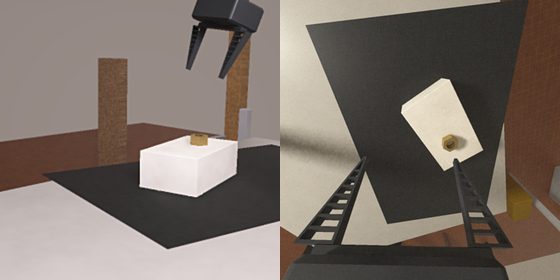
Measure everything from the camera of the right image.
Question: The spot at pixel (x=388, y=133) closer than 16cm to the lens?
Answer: no

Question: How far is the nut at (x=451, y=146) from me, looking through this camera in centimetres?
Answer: 29.5cm

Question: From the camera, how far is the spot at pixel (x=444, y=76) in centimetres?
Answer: 29.4cm

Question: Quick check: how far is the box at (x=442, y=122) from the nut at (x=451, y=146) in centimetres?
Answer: 6.0cm

